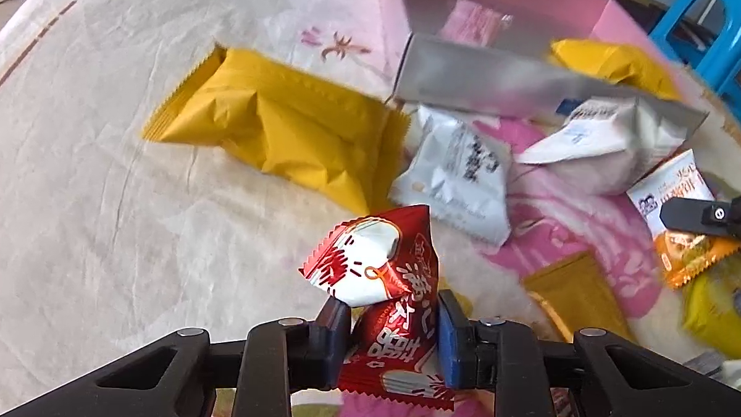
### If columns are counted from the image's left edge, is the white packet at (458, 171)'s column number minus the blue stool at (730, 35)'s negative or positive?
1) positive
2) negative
2

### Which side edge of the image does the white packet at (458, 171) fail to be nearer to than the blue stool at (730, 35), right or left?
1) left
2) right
2

